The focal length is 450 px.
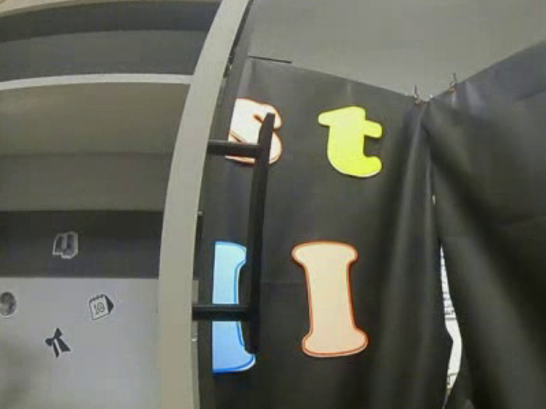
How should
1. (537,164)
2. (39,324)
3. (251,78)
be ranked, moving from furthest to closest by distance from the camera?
(251,78), (537,164), (39,324)

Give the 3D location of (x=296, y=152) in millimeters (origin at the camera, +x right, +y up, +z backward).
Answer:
(55, 156, -1156)

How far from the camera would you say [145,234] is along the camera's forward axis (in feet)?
2.516

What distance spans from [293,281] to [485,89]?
0.791m

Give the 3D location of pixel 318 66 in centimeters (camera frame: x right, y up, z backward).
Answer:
(11.8, 53.7, -142.3)

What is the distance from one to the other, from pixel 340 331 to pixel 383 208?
402mm

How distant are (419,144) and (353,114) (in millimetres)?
224

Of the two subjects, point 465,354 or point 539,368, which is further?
point 465,354

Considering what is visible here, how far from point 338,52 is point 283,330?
107.7cm

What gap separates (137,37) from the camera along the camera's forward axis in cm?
68.1

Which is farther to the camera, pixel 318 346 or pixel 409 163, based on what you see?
pixel 409 163

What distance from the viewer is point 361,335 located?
3.176ft

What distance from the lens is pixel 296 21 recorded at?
4.904ft

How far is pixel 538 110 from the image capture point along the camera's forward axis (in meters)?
0.883

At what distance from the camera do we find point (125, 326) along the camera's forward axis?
2.324ft

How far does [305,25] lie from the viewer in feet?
4.872

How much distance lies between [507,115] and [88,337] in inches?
42.02

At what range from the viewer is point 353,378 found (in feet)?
3.016

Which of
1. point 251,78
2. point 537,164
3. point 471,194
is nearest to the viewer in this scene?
point 537,164

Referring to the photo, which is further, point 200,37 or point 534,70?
point 534,70

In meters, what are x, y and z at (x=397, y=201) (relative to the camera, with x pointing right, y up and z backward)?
(0.338, 0.014, -1.172)

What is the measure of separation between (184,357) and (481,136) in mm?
1066

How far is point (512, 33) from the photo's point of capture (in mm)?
1543
